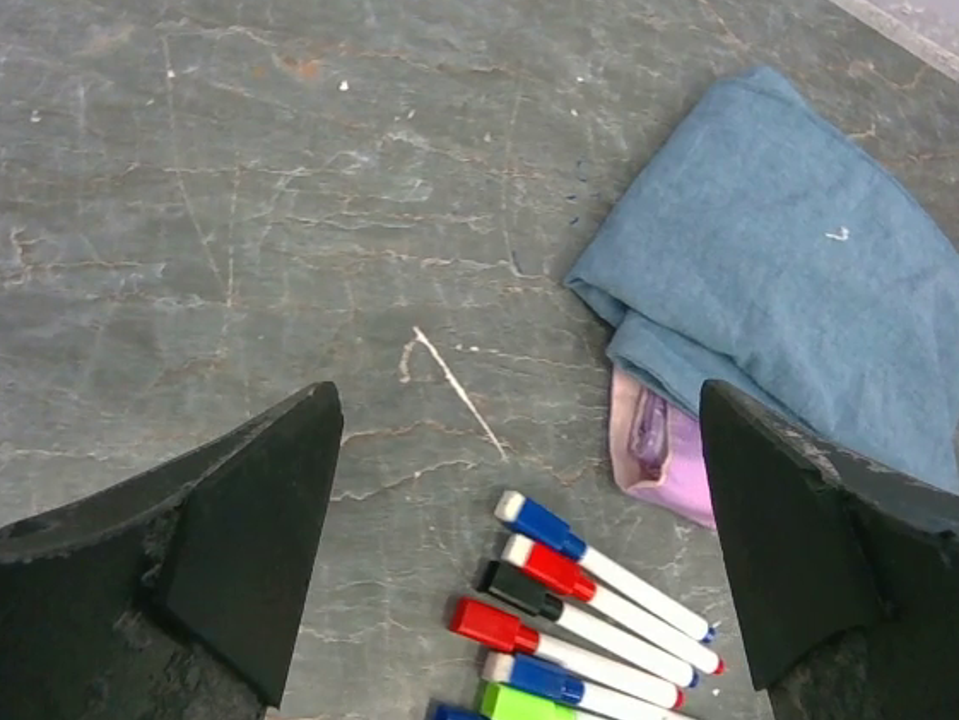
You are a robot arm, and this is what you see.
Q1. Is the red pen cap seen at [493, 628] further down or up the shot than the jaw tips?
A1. down

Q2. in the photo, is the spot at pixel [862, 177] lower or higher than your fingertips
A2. higher

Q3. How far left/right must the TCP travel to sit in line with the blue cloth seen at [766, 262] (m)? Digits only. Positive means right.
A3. 0.119

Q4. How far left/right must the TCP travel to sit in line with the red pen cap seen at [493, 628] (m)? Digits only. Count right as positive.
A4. -0.011

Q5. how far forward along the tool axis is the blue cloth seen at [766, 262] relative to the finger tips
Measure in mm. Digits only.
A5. 143

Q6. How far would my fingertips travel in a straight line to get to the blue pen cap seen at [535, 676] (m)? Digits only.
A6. 0.155

